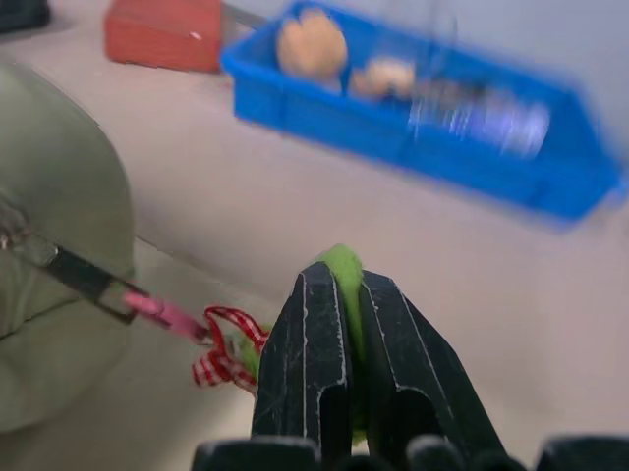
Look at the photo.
In terms of depth, which comes first from the camera: the spot at column 242, row 84 or the spot at column 346, row 312? spot at column 346, row 312
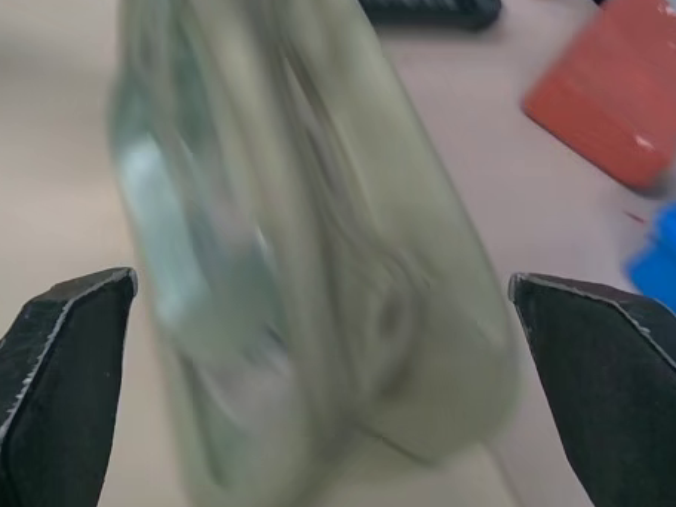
In terms of depth, which comes first from the camera: the spot at column 317, row 110 or the spot at column 37, row 423? spot at column 37, row 423
